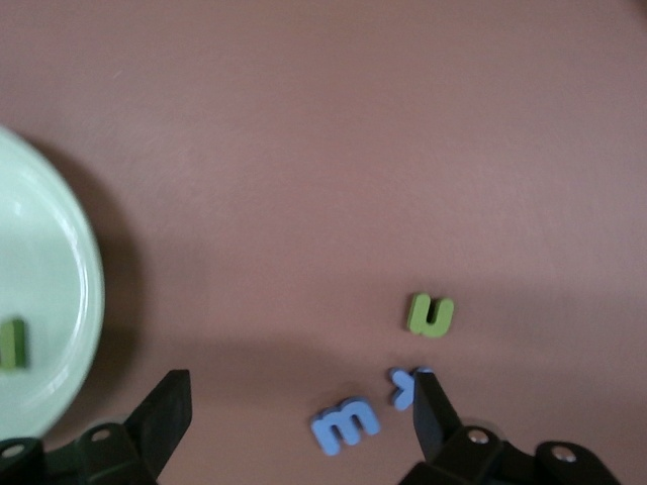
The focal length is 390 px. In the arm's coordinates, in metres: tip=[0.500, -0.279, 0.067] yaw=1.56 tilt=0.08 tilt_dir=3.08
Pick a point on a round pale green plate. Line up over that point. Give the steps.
Round pale green plate: pixel (51, 260)
Where the gripper would land: (309, 347)
Error right in the picture ~ -0.153 m
Error up in the picture ~ 0.057 m
Picture right, in the arm's axes = (cos(yaw), sin(yaw)) = (cos(1.56), sin(1.56)) = (0.011, 1.000)
Picture up, in the arm's axes = (-sin(yaw), cos(yaw)) = (-1.000, 0.011)
Move = error right * picture right + error up * picture up = -0.153 * (0.011, 1.000) + 0.057 * (-1.000, 0.011) = (-0.059, -0.152) m
New position = tip + move = (0.500, -0.279) + (-0.059, -0.152) = (0.441, -0.431) m
Distance to move = sqrt((-0.059)**2 + (-0.152)**2) = 0.163 m
Already lined up (within 0.02 m)? 0.163 >= 0.02, so no
